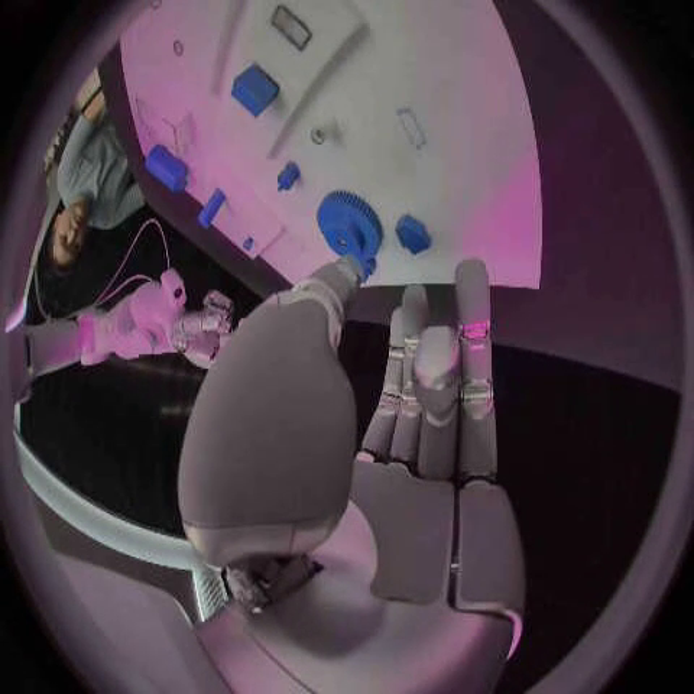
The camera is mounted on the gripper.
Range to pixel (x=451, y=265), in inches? 5.7 in
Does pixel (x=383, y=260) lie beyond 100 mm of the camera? yes
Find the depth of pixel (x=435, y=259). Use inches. 6.0 in
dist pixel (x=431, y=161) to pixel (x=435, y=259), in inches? 2.9 in
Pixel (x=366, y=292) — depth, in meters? 0.288 m
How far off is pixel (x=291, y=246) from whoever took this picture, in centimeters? 25.3 cm
